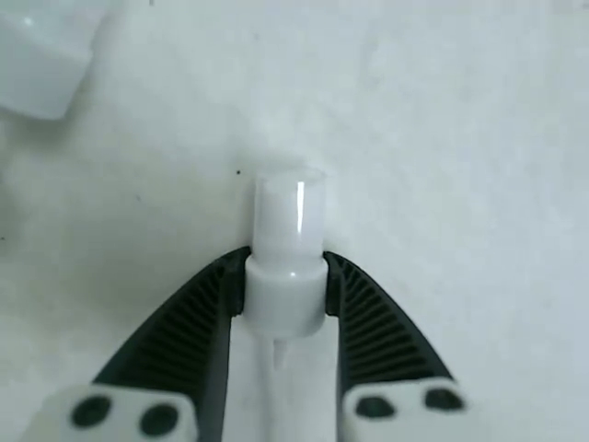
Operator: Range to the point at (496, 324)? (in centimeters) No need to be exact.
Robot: The depth is 15cm.
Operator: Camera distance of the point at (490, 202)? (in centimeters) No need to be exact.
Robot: Roughly 14cm.
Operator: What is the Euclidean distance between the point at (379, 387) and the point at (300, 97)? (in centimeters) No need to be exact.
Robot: roughly 8cm
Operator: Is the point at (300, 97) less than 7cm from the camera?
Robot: no
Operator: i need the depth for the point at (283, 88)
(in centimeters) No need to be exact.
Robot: 12cm or so.
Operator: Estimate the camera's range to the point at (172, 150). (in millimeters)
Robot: The depth is 128mm.
